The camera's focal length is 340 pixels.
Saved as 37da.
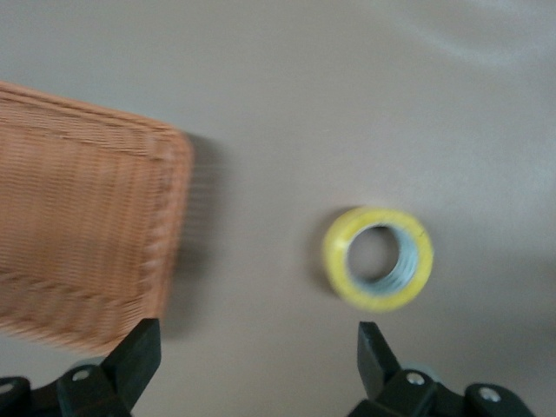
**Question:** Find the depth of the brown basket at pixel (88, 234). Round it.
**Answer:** 38 cm

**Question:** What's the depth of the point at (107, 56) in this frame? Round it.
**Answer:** 37 cm

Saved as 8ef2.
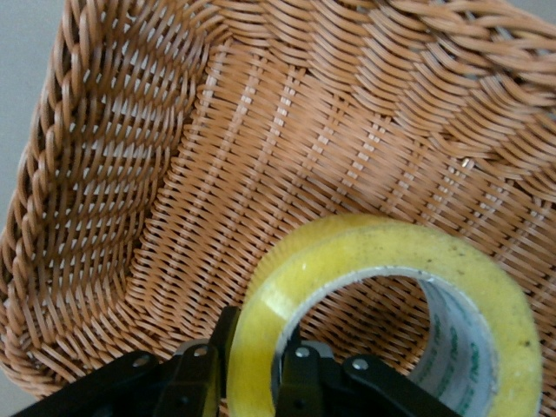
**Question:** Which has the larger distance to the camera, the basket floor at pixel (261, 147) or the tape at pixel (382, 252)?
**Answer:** the basket floor

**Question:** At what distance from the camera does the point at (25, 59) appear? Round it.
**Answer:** 19 cm

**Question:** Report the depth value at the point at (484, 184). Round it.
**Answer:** 16 cm

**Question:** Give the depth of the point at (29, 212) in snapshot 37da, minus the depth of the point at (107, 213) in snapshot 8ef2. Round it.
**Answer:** 21 cm

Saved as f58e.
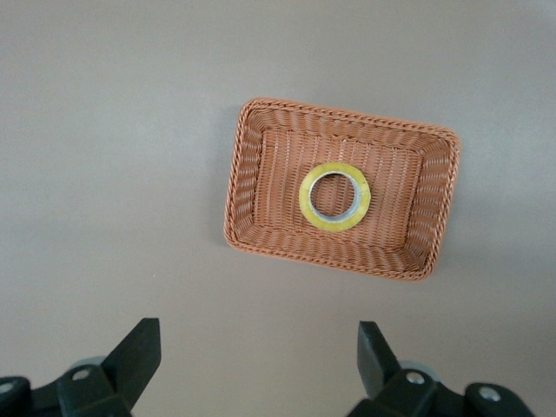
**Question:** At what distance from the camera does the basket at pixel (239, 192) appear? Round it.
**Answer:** 55 cm

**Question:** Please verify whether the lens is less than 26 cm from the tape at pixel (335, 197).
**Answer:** nope

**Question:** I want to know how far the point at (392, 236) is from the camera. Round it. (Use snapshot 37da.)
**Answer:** 40 cm

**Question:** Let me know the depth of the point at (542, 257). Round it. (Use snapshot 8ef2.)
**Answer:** 16 cm

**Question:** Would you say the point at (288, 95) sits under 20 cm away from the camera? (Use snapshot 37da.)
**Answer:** nope

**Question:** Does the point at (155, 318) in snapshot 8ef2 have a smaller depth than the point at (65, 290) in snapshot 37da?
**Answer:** yep

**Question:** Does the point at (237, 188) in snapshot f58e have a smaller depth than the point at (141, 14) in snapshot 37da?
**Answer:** nope

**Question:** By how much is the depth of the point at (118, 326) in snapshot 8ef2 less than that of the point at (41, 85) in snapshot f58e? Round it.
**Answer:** 38 cm

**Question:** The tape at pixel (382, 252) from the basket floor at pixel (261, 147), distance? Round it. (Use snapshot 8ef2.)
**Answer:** 9 cm

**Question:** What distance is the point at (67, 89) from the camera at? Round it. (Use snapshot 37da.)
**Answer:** 37 cm

